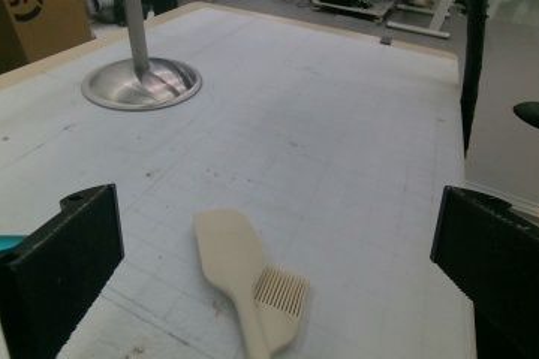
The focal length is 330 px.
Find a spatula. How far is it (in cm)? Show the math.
Location: (267, 295)
Edge pixels: (219, 210), (289, 340)
Span in the image = √((289 − 219)² + (340 − 210)²) = 148 px
True span ≈ 9.6 cm
Distance = focal length × true span / span in the image = 330 × 9.6 / 148 = 21.4 cm
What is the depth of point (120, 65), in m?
0.44
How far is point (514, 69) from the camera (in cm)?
224.3
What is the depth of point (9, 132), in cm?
32.1
